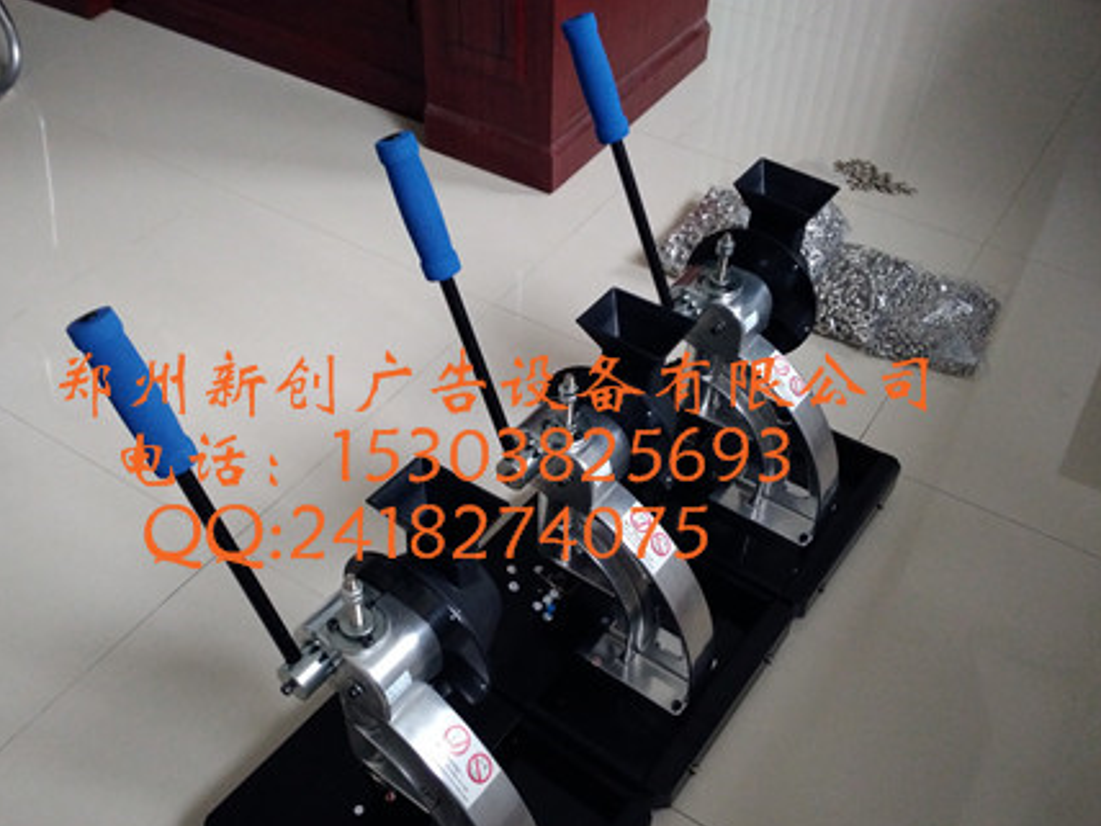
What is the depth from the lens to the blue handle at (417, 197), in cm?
82.9
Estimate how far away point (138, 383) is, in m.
0.67
